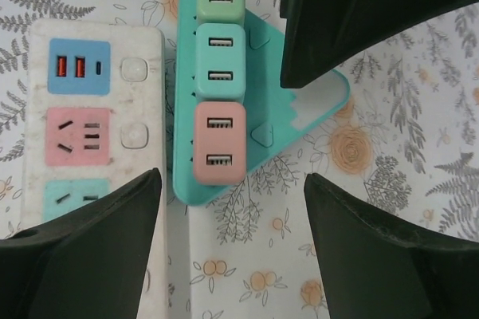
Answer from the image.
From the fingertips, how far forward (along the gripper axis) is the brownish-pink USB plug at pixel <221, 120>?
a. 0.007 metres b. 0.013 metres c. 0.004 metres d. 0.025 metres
d
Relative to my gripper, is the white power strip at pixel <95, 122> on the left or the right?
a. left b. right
a
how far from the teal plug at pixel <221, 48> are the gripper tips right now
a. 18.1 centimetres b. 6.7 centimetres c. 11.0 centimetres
b
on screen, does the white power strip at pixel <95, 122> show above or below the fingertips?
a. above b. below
a
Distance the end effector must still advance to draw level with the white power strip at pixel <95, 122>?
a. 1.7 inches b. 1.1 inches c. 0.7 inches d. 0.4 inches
a
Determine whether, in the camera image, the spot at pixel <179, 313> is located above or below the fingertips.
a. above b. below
b
